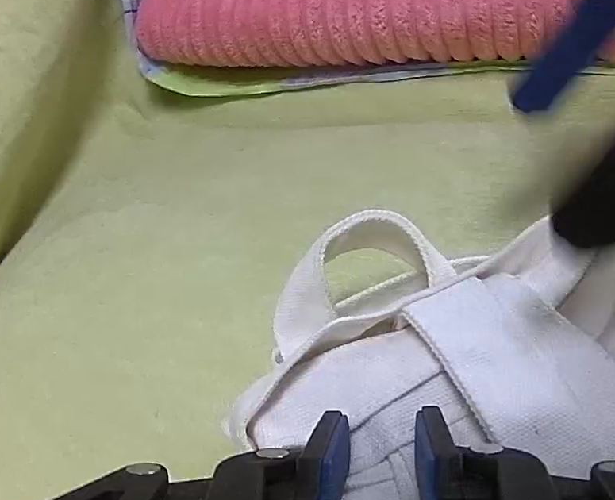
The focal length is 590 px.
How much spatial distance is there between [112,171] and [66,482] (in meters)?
0.324

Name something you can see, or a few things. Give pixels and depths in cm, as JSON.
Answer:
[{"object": "green sofa seat", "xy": [135, 281], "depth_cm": 35.8}, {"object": "white shopping bag", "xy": [468, 344], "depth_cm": 15.4}]

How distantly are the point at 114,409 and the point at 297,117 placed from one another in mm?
287

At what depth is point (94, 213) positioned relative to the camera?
462 mm

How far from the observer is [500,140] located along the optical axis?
352 mm

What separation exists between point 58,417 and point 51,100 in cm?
31.9

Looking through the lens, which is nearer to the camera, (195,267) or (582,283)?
(582,283)

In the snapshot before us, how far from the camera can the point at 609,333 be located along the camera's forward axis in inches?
5.97

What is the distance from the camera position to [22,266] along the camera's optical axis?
0.453 m

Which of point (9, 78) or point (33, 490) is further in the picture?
point (9, 78)

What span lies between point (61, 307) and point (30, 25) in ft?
0.849

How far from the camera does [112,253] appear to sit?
15.62 inches

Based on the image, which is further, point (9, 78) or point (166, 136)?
point (166, 136)

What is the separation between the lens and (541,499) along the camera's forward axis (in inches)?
3.16

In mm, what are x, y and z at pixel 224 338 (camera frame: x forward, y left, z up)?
(289, 41, -43)

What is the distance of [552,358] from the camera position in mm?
147

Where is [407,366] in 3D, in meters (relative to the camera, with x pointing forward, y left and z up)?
(0.160, -0.027, -0.032)

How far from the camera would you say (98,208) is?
1.528 feet
